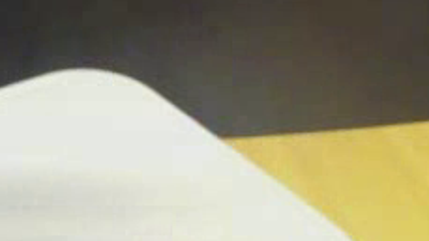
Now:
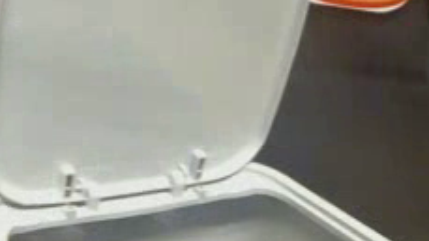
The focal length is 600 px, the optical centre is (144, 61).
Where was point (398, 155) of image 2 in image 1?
[297, 21]
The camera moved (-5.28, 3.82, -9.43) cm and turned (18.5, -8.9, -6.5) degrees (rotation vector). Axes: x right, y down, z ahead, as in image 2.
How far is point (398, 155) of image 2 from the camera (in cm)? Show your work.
Same point in image 1: (297, 21)
Lens distortion: too large to triangulate
Estimated depth ~ 63.1 cm
